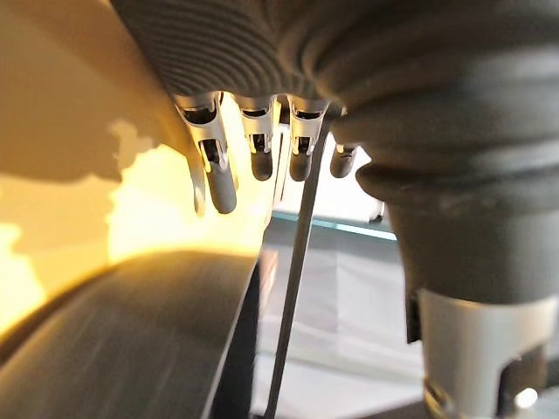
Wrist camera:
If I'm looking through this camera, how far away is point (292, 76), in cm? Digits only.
7.8
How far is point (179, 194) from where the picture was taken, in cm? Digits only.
14.1
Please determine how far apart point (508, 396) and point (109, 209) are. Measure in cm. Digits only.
14.0
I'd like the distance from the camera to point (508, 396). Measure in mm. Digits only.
74
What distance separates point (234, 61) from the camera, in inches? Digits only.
3.0
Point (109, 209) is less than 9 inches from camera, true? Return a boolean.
true
